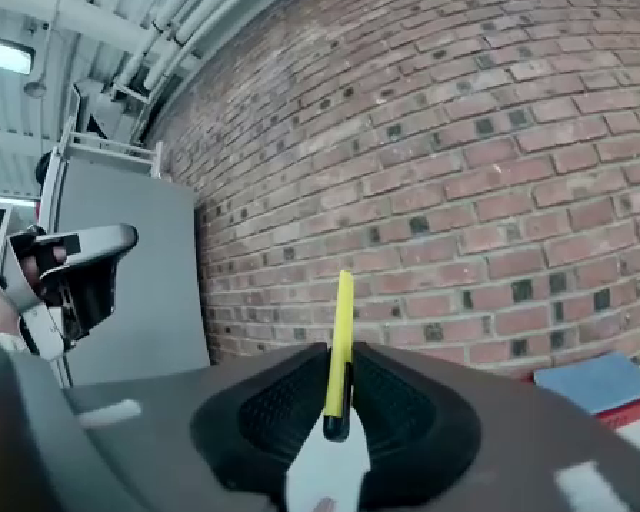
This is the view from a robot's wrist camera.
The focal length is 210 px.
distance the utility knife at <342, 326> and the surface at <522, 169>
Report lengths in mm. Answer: ~479 mm.
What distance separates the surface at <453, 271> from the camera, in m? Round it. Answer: ~0.39 m.
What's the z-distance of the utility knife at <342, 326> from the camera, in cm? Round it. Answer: ~12 cm.
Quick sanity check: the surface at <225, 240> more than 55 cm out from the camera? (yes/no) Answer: Yes.
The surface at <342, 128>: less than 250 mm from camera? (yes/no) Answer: No.
